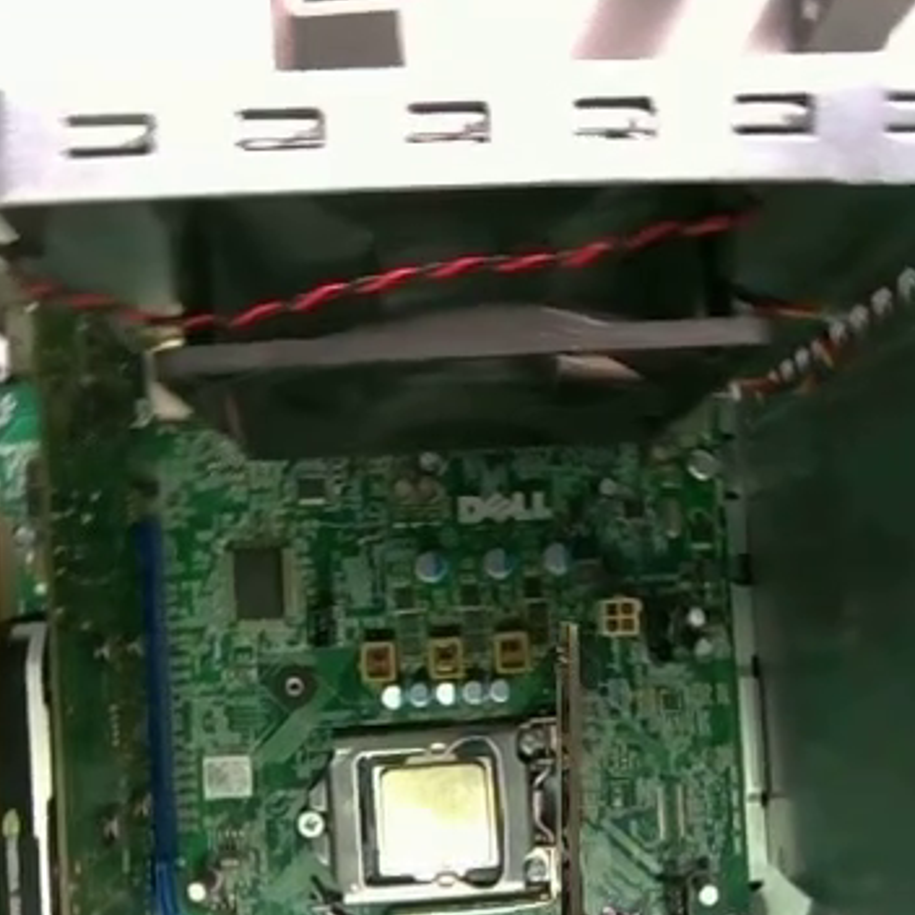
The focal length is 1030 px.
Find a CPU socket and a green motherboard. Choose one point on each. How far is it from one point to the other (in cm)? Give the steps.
CPU socket: pixel (438, 812), depth ≈ 28.2 cm
Green motherboard: pixel (269, 625), depth ≈ 28.7 cm
Offset in the image plane ≈ 7.0 cm
Depth offset = 28.7 − 28.2 = 0.5 cm
Straight-line distance = √(offset in the image plane² + depth offset²) = √(7.0² + 0.5²) = 7.0 cm
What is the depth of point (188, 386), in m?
0.152
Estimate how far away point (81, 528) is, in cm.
23.2
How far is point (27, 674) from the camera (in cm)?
21.4
